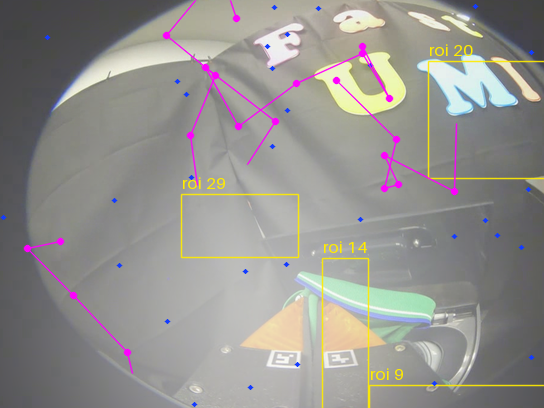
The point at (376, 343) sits 63mm from the camera.
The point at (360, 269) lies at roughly 256mm from the camera.
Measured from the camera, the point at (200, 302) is 591mm away.
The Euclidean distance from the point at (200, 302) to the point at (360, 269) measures 593mm.
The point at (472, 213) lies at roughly 129mm from the camera.
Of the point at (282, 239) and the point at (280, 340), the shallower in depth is the point at (280, 340).
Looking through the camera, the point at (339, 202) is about 648mm away.
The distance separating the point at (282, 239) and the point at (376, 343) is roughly 275mm.
